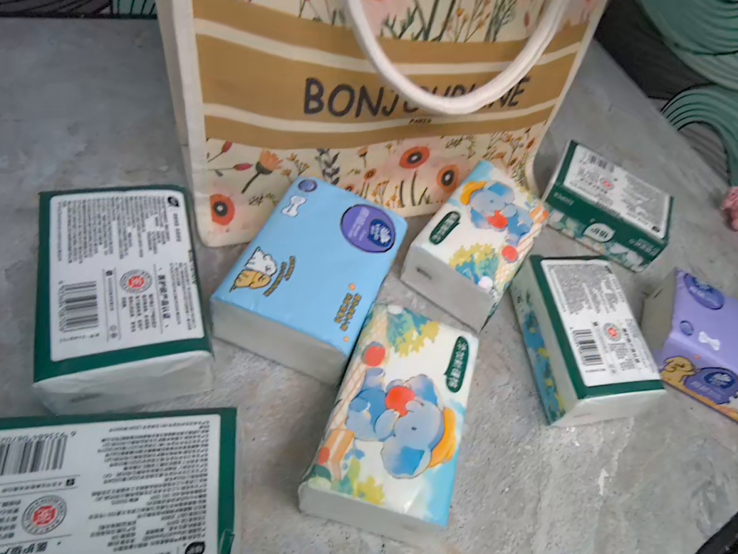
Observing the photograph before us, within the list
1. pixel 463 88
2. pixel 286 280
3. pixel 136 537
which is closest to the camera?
pixel 136 537

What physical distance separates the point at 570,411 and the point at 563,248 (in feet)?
0.700

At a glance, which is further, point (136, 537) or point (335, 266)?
point (335, 266)

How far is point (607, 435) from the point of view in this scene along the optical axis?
0.389 meters

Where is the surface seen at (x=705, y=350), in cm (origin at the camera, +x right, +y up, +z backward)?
(31.0, -6.2, -38.5)

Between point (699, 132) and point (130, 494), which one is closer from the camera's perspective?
point (130, 494)

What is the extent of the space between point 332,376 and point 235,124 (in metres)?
0.183

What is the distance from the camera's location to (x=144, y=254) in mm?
358

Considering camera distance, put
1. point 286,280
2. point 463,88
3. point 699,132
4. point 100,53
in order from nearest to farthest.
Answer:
point 286,280 < point 463,88 < point 100,53 < point 699,132

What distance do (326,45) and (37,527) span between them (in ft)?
1.006

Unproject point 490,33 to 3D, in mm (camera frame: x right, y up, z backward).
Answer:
(95, 171, -370)

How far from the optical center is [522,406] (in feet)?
1.296

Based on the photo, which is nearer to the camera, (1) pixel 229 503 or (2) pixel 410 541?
(1) pixel 229 503

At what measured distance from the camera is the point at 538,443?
0.377m

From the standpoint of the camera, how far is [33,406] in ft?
1.153

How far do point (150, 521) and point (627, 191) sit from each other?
508 millimetres

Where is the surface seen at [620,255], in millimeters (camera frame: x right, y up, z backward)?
(289, 23, -509)

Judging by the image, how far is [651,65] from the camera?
807mm

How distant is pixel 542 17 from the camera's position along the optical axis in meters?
0.369

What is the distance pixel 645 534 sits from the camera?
341mm

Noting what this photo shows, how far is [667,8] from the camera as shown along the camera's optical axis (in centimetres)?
77.1

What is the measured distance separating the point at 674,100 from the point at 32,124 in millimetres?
879

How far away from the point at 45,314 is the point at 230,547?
0.171m
